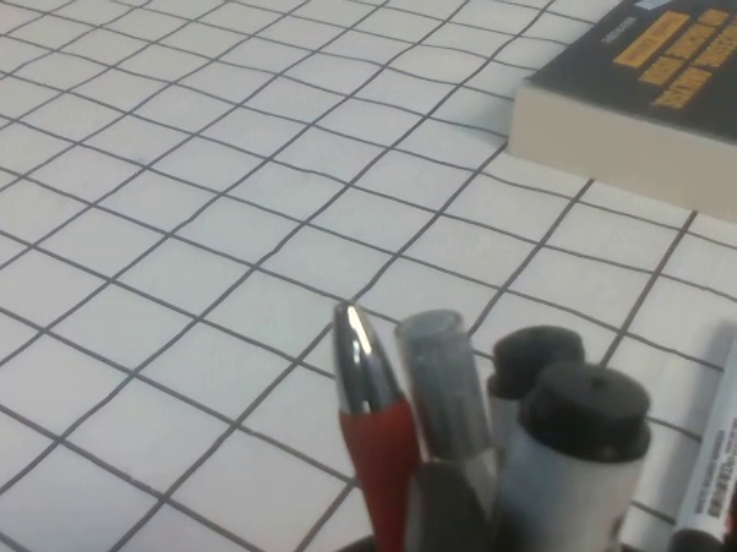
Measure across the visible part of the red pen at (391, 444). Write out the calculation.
True span ≈ 1.1 cm
Edge pixels: (351, 456), (416, 437)
Apparent span = sqrt((416 - 351)^2 + (456 - 437)^2) = 68 px
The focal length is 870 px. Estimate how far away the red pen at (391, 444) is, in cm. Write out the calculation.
Depth = focal length * true span / apparent span = 870 * 1.1 / 68 = 14.1 cm
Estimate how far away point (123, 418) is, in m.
0.31
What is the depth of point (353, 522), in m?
0.28
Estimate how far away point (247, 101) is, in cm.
49.4
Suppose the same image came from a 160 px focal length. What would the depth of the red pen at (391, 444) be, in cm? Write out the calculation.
Depth = focal length * true span / apparent span = 160 * 1.1 / 68 = 2.6 cm
